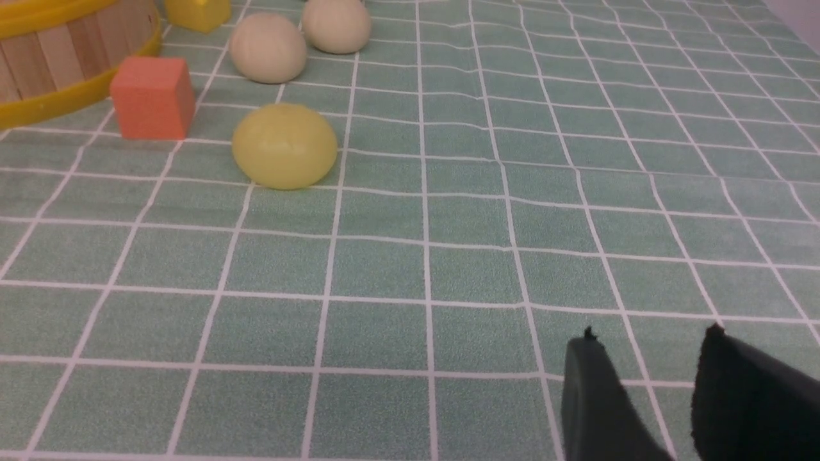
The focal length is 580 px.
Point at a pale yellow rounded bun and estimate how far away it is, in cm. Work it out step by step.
Location: (266, 45)
Edges: (229, 48), (306, 48)
Size in the image = 306 - 229 = 77 px
Actual size ~ 5.2 cm
Distance = focal length * actual size / size in the image = 580 * 5.2 / 77 = 39.2 cm
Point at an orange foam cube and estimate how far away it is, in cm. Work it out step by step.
Location: (152, 90)
Edges: (152, 57), (152, 139)
Size in the image = 139 - 57 = 82 px
Actual size ~ 4.8 cm
Distance = focal length * actual size / size in the image = 580 * 4.8 / 82 = 34.0 cm
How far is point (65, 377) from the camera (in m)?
0.23
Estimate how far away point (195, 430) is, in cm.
21.9
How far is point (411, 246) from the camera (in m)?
0.30
